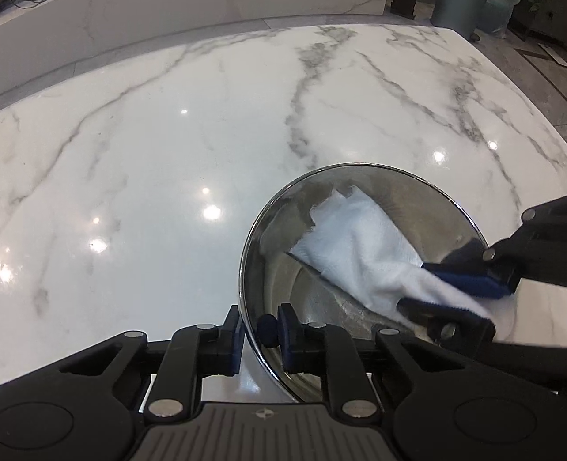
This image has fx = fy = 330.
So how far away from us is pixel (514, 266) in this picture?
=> 0.12 metres
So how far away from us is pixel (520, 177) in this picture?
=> 0.28 metres
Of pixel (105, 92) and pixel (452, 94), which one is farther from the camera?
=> pixel (452, 94)
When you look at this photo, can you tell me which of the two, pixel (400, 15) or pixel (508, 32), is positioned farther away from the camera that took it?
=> pixel (508, 32)
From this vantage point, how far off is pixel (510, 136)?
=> 0.32 metres
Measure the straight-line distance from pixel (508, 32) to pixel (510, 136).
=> 2.31 metres
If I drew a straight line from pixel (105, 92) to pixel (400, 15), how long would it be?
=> 1.65 metres
